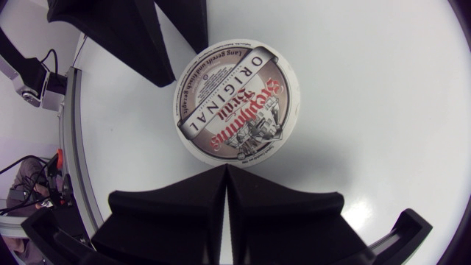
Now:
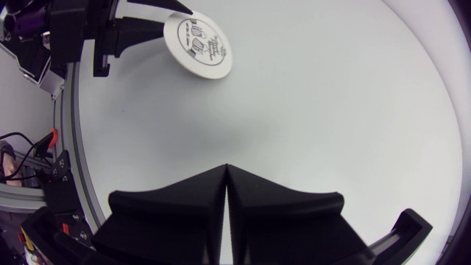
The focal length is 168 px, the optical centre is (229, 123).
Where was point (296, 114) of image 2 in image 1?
[345, 135]
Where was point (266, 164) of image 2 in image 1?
hidden
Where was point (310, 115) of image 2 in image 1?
[368, 135]
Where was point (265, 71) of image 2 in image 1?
[289, 55]
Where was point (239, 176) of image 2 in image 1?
on the gripper
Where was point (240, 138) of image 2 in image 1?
hidden
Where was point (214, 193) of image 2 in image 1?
on the gripper
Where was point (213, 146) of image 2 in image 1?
hidden
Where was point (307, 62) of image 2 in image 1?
[356, 36]
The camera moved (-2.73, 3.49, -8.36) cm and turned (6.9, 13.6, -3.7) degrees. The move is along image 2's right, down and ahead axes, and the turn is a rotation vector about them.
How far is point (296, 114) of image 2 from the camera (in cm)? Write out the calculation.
Match in image 1: (345, 135)
Lens distortion: too large to triangulate
Estimated depth ≈ 18.8 cm
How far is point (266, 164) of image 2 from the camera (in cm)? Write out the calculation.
Match in image 1: hidden, so can't triangulate
Estimated depth ≈ 17.7 cm
